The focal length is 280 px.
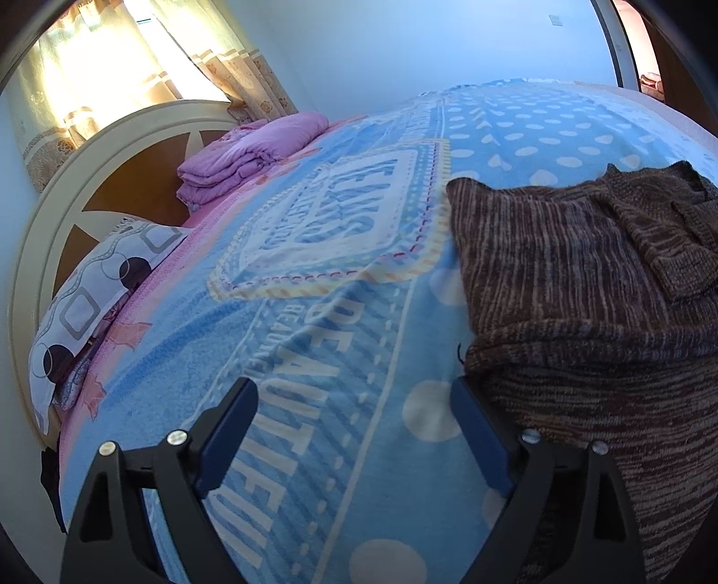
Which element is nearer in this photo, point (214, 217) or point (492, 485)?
point (492, 485)

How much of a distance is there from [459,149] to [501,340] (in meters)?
0.287

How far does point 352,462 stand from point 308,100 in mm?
2318

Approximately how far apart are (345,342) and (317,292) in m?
0.056

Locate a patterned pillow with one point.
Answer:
(90, 306)

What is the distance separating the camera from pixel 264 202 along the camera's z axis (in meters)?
0.443

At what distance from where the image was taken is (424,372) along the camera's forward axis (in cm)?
11.9

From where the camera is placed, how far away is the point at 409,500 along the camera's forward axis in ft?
0.272

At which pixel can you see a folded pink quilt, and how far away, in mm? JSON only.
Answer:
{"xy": [242, 153], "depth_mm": 703}

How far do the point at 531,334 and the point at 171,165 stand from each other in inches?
47.04

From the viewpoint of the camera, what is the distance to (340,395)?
128mm

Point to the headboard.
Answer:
(135,135)

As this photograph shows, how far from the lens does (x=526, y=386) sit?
88mm

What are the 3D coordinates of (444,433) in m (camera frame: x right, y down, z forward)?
(0.037, 0.050, 0.096)

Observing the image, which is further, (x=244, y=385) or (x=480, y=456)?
(x=244, y=385)

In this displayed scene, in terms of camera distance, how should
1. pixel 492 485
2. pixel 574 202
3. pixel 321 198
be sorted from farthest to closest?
pixel 321 198
pixel 574 202
pixel 492 485

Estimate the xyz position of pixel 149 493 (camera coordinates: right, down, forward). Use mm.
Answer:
(-140, 130, 118)

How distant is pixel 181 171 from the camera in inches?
30.90

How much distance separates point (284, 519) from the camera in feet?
0.302

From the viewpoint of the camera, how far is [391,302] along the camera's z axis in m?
0.157
